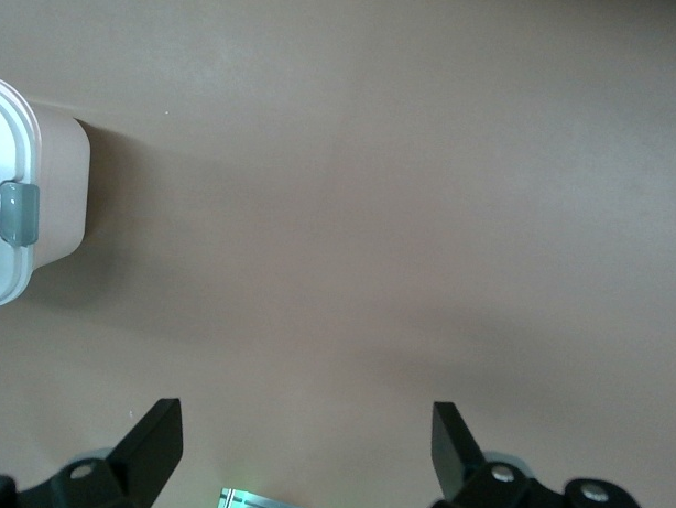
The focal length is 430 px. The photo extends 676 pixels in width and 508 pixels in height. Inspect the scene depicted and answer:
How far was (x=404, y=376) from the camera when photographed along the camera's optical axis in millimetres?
618

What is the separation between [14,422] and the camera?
2.165 feet

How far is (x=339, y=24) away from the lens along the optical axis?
20.81 inches

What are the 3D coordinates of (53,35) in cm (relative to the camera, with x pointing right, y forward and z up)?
(-36.4, 54.3, 27.9)

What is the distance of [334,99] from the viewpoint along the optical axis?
1.793 feet

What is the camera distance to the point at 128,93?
55.4cm

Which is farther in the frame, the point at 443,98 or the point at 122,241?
the point at 122,241

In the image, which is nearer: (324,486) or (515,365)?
(515,365)

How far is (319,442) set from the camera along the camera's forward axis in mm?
646

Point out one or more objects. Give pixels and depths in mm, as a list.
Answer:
- box (52,188): 480 mm

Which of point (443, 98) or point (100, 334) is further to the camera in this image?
point (100, 334)

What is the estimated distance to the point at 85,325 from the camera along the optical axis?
2.044 feet

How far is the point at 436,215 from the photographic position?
0.571 metres

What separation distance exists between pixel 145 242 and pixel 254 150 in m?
0.202

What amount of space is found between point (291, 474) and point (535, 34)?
0.706m

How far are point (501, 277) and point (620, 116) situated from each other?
9.90 inches

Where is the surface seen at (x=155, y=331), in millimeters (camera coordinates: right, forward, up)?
(-266, 620, -113)

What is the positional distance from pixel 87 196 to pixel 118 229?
2.36 inches
